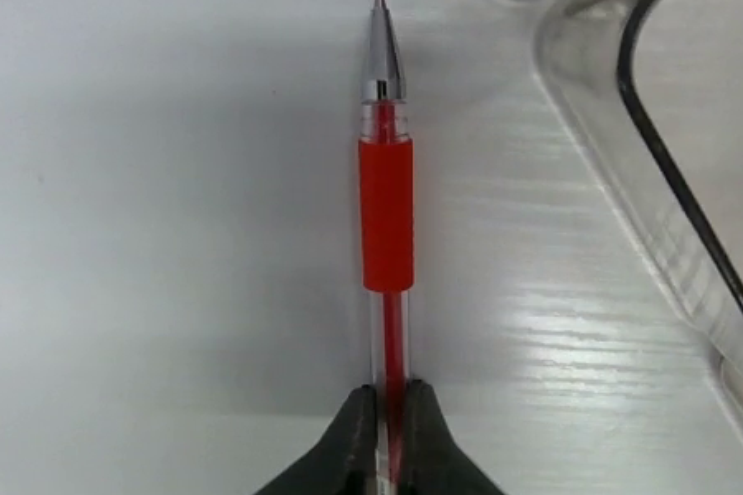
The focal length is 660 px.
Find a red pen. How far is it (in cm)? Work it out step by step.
Pixel: (387, 149)
Opposite edges: (363, 273), (413, 272)
Apparent span = √((413 - 363)² + (273 - 272)²) = 50 px
Real span ≈ 1.0 cm
Distance = focal length × real span / apparent span = 660 × 1.0 / 50 = 13.2 cm
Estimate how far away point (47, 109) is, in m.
0.130
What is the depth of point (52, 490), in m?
0.166
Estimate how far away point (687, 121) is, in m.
0.125
